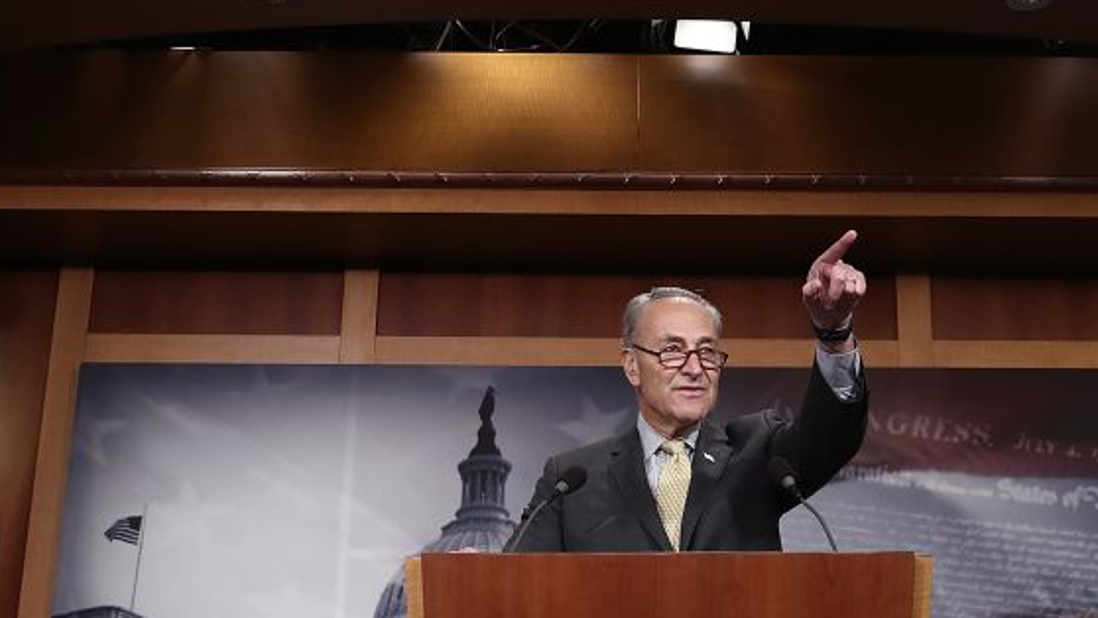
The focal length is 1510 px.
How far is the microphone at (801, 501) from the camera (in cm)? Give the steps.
Edges: (772, 458), (834, 551)
Actual size across the line of sight ≈ 16.9 cm
Size in pixels = sqrt((834 - 772)^2 + (551 - 458)^2) = 112 px
Distance from the camera = focal length * actual size / size in pixels = 1510 * 16.9 / 112 = 227.8 cm
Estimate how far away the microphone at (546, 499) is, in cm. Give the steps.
Edges: (500, 549), (586, 469)
Actual size across the line of sight ≈ 17.7 cm
Size in pixels = sqrt((586 - 500)^2 + (549 - 469)^2) = 117 px
Distance from the camera = focal length * actual size / size in pixels = 1510 * 17.7 / 117 = 228.4 cm
